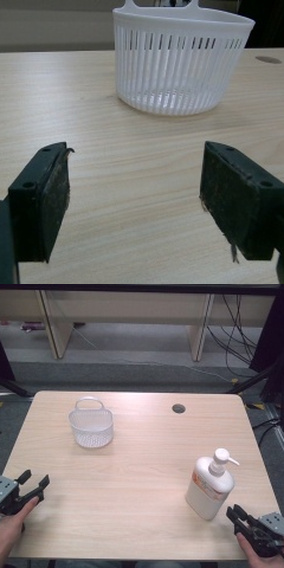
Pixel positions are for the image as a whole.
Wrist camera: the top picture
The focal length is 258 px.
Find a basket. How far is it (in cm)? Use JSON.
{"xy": [181, 56], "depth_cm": 23.5}
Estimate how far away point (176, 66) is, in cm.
24.1
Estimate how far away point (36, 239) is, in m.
0.07
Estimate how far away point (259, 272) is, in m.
0.14
